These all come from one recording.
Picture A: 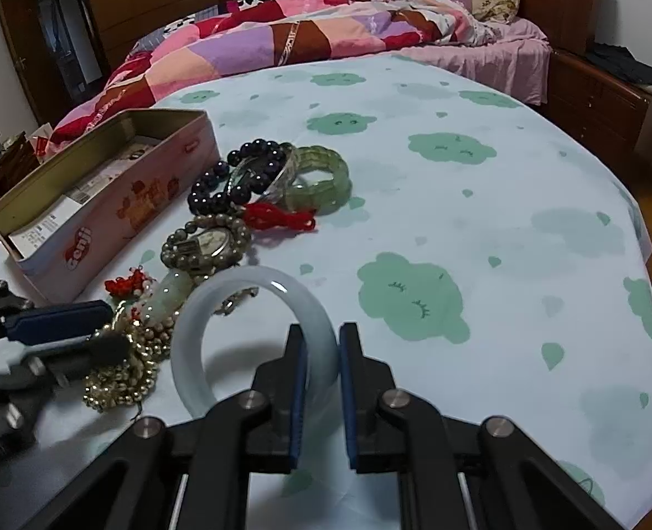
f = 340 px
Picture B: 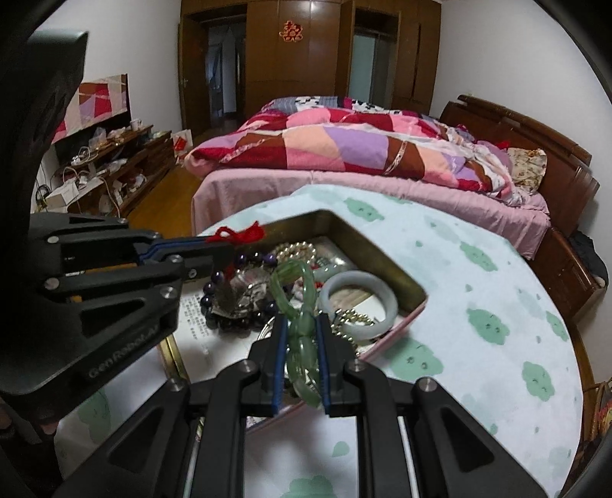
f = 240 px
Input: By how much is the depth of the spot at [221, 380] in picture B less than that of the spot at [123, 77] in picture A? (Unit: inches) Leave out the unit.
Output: 36.9
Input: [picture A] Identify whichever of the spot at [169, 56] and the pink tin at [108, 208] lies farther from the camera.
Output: spot at [169, 56]
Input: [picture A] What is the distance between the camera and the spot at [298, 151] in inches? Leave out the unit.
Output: 8.9
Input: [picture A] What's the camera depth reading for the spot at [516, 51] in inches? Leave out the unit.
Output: 40.2
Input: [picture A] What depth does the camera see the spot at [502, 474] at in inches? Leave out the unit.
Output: 2.1
